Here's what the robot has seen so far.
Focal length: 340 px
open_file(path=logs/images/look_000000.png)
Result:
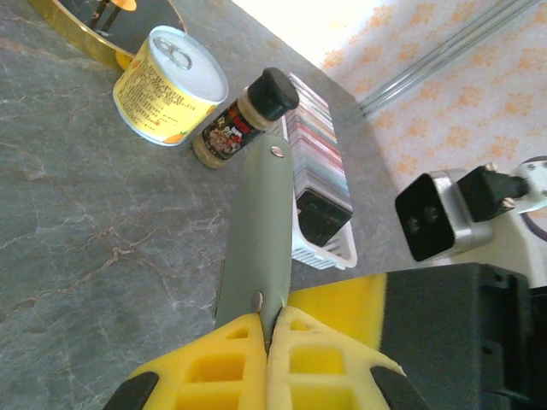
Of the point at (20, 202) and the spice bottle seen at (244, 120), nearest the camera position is the point at (20, 202).
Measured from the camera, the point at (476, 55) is 75.8 centimeters away.
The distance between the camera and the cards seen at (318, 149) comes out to 39.4 centimeters.
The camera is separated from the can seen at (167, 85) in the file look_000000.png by 24.8 centimeters.
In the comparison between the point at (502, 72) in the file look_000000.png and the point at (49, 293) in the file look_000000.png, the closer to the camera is the point at (49, 293) in the file look_000000.png.
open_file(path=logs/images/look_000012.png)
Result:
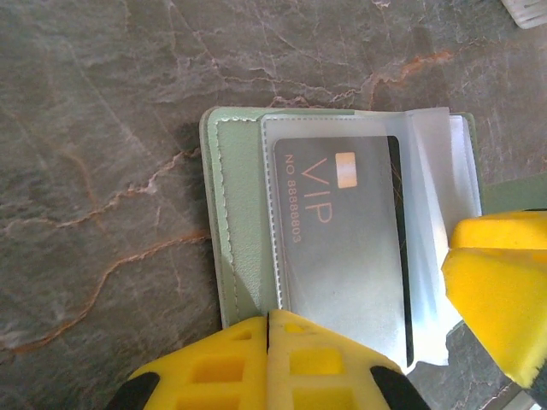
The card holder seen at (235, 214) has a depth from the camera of 8.6 centimeters.
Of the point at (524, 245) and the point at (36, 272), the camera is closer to the point at (36, 272).
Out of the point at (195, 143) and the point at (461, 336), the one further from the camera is the point at (461, 336).
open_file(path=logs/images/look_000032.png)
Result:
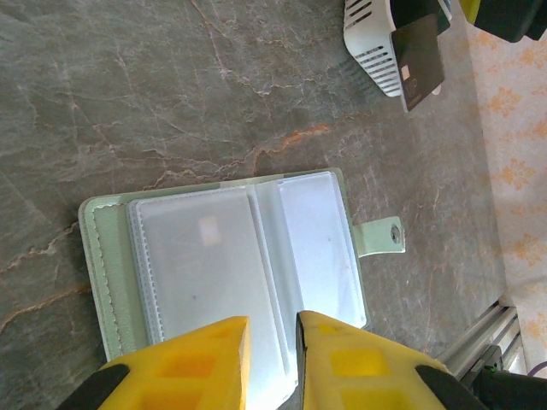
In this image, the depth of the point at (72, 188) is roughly 10.7 centimeters.
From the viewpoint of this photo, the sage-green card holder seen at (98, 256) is 10.1 centimeters away.
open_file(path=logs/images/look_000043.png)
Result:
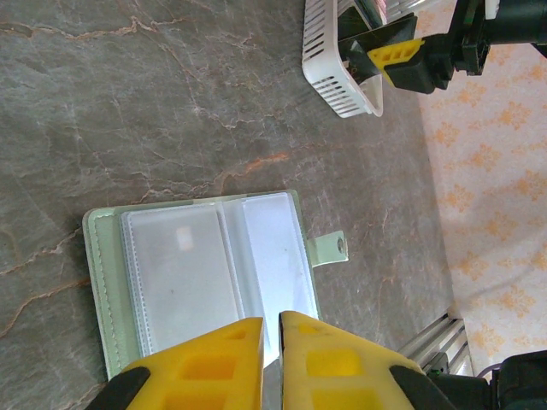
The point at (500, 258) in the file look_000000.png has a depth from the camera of 15.1 centimeters.
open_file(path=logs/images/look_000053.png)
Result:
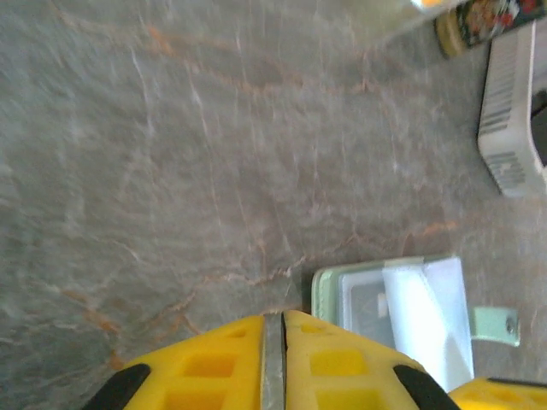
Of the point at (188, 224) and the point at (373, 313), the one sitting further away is the point at (373, 313).
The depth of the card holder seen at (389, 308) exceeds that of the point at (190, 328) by 5.4 centimeters.
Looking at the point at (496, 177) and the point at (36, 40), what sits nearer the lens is the point at (36, 40).
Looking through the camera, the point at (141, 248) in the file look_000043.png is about 14.1 centimeters away.
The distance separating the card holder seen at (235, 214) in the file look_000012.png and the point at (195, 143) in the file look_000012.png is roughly 2.1 centimeters.
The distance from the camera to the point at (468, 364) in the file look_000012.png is 17.4 centimeters.
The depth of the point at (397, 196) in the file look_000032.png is 29.2 centimeters.
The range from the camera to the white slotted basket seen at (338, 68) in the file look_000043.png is 28.8 centimeters.
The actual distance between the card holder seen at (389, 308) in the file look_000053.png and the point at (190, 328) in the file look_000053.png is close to 10.0 centimeters.
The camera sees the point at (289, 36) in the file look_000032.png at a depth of 20.7 centimeters.
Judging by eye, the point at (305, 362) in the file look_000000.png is 7.2 centimeters from the camera.
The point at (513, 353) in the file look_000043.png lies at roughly 62.3 centimeters from the camera.
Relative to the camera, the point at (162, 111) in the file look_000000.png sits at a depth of 26.3 centimeters.
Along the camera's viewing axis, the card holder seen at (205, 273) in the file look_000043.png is 16.6 centimeters out.
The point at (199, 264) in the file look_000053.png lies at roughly 11.3 centimeters from the camera.
